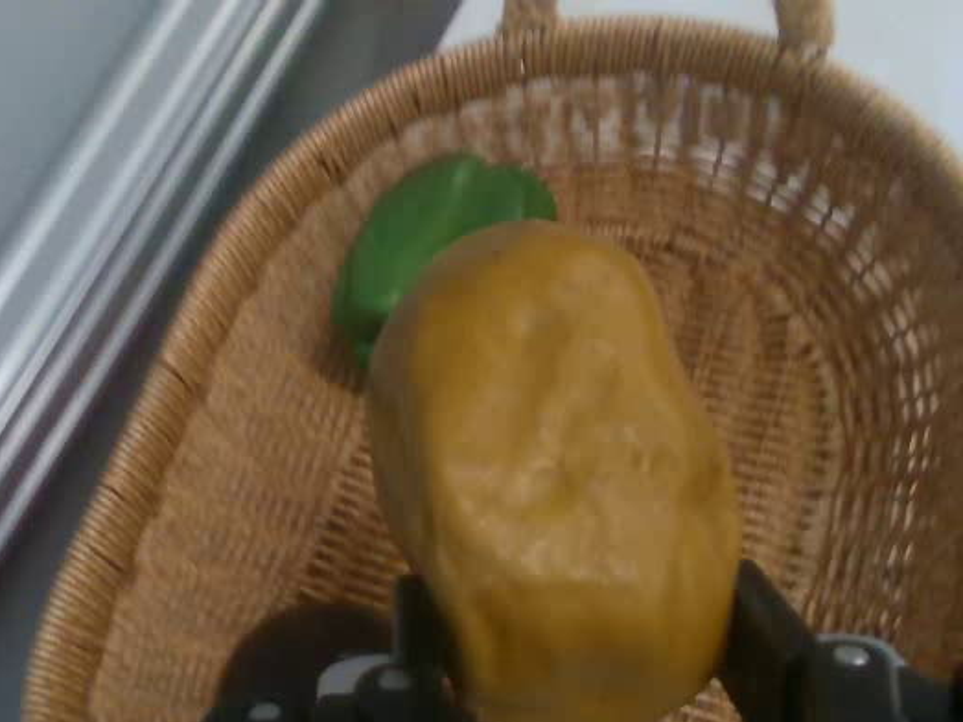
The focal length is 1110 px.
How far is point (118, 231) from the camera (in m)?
0.545
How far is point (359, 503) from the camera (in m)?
0.403
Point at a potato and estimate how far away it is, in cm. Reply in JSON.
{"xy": [551, 472], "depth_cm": 15.8}
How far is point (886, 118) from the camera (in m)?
0.339
